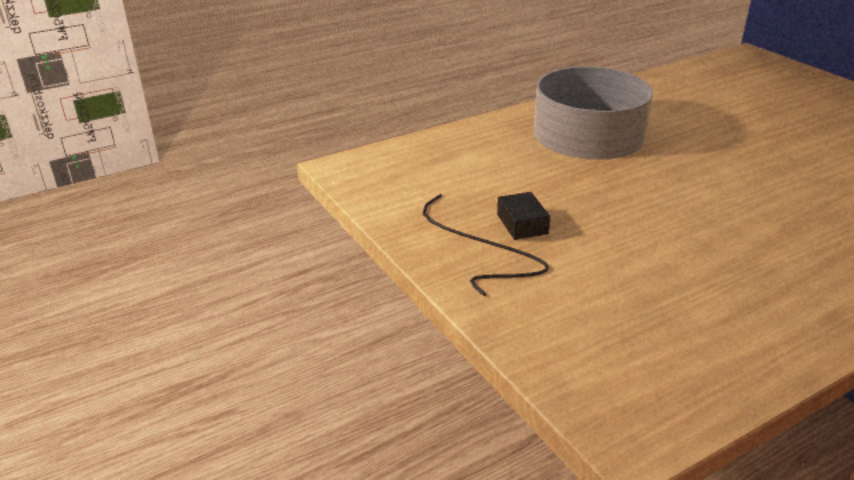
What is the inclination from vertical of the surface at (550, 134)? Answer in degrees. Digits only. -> 0
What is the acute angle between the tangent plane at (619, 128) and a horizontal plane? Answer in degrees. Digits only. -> 90
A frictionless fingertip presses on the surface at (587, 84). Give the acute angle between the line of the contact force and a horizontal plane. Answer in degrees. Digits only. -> 0
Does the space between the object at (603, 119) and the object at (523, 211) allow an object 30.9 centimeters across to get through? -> No
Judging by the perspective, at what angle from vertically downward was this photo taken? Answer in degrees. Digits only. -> 56
